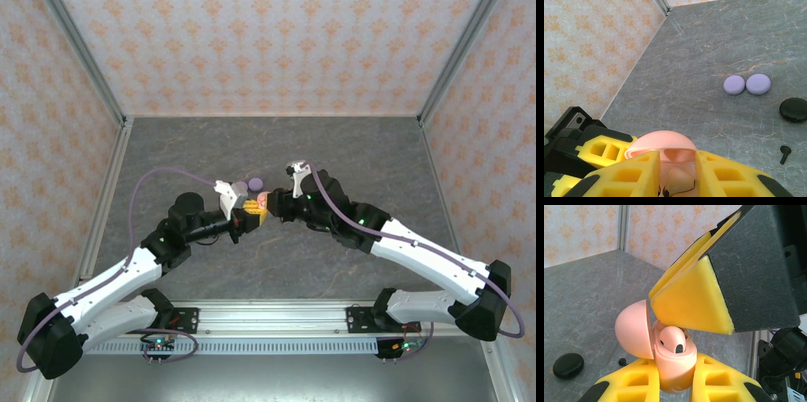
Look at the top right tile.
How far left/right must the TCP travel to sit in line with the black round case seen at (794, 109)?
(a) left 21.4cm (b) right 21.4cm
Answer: b
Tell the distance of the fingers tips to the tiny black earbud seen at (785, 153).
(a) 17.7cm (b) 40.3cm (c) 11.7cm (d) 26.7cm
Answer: d
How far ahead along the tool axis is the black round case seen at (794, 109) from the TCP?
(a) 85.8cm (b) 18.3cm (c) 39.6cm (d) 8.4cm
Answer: b
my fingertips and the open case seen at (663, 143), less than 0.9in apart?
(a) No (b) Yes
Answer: b
